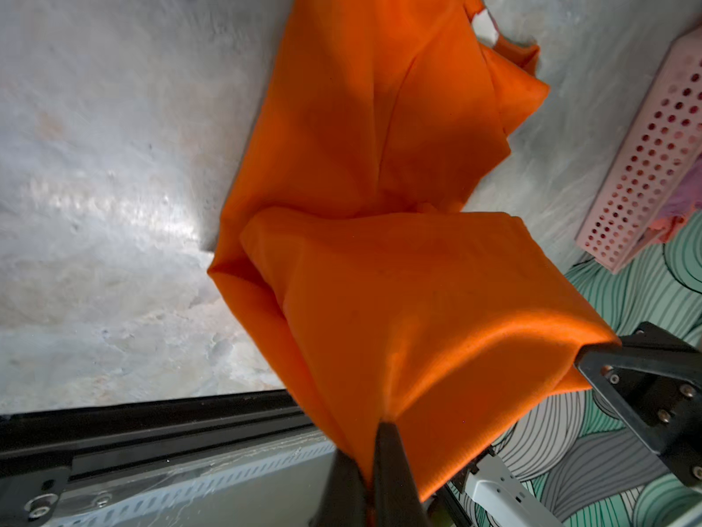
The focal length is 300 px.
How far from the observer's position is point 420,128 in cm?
20.0

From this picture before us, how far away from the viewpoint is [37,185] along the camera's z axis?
131 mm

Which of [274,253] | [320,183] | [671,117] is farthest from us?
[671,117]

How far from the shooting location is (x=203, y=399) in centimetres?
26.2

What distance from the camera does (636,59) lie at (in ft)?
1.029

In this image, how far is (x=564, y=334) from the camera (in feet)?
0.590

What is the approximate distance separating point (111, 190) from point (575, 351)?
28.2cm

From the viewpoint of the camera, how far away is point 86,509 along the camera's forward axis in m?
0.221

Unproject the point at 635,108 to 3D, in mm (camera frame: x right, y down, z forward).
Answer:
(379, -193, 376)

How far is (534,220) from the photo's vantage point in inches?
15.84

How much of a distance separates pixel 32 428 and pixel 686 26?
699 mm

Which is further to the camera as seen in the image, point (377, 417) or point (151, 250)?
point (151, 250)

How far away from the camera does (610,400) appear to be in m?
0.200

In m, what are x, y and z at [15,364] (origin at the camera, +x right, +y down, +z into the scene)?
(-0.173, 0.049, 0.164)

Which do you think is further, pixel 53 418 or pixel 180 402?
pixel 180 402

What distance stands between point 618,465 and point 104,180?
925 millimetres

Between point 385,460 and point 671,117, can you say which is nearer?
point 385,460

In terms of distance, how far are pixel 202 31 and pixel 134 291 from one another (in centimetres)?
12.9

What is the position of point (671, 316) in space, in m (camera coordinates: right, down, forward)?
(0.649, 0.099, 0.561)

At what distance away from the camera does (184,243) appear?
0.575 ft

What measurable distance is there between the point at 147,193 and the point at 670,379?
34.2 cm

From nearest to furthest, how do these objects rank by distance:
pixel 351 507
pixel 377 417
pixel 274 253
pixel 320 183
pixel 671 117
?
pixel 351 507, pixel 377 417, pixel 274 253, pixel 320 183, pixel 671 117
